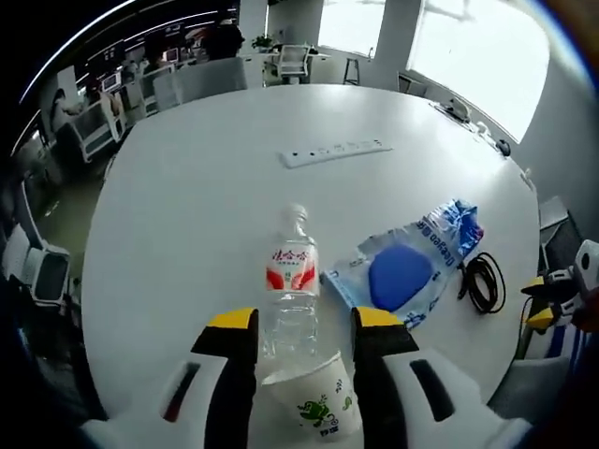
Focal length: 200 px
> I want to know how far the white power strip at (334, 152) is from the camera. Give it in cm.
About 39.6 cm.
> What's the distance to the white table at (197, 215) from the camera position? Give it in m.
The camera is 0.266 m from the white table at (197, 215).
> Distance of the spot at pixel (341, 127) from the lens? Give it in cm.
Estimated at 47.8 cm.
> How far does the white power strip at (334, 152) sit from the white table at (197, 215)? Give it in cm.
It comes to 29.4 cm.
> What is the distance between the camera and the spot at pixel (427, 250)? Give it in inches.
Roughly 10.0 in.
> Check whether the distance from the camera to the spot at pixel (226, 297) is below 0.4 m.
Yes.
